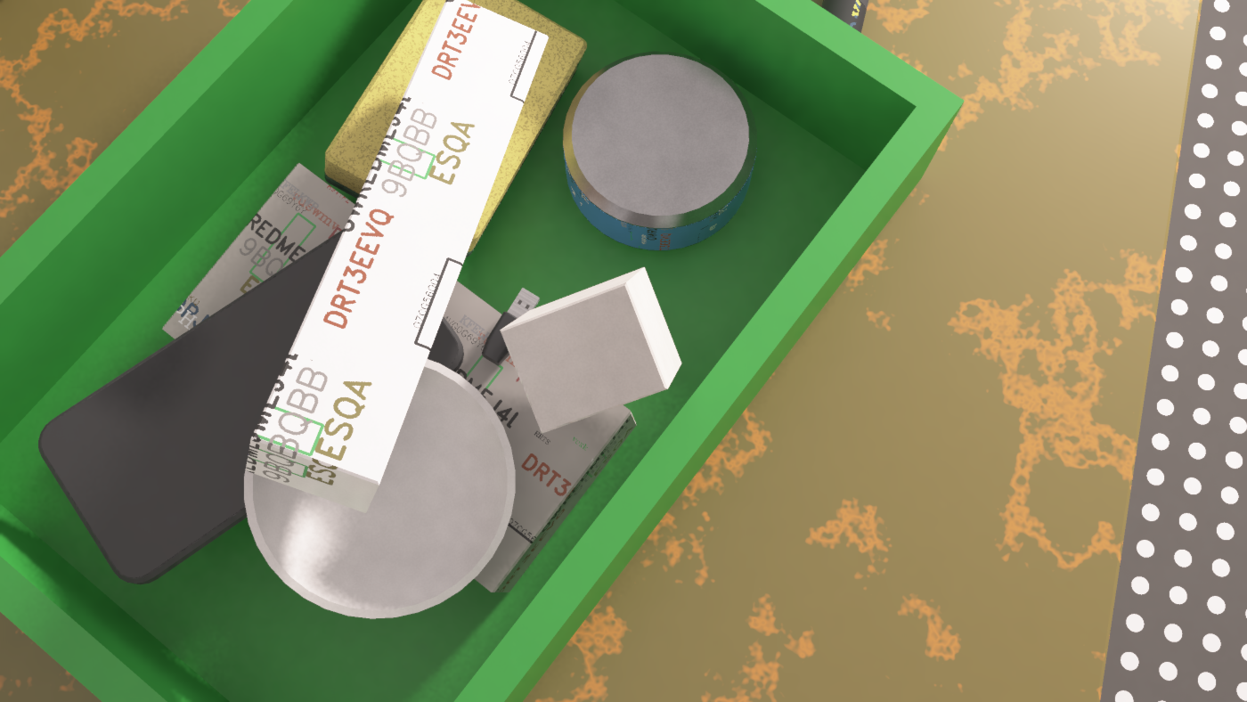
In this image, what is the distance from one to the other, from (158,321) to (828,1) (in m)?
0.339

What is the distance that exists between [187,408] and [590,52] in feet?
0.816

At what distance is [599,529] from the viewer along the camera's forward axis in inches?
17.46

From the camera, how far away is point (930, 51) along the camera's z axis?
58.3cm

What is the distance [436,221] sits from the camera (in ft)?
1.451

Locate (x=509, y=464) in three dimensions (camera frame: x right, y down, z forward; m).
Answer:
(-0.043, 0.043, 0.462)

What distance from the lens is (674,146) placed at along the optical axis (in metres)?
0.527

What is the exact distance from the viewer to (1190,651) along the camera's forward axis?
1.281 meters

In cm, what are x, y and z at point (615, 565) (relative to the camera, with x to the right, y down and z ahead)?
(-0.3, 8.2, 46.7)

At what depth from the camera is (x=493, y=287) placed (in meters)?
0.546

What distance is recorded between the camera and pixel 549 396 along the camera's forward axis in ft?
1.425

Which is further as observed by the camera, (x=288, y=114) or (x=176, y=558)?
(x=288, y=114)

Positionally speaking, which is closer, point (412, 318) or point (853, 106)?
point (412, 318)

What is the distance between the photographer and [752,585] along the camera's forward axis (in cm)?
51.2

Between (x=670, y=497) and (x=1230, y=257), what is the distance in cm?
115.8

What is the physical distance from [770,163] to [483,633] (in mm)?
247

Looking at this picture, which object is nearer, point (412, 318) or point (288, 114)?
point (412, 318)
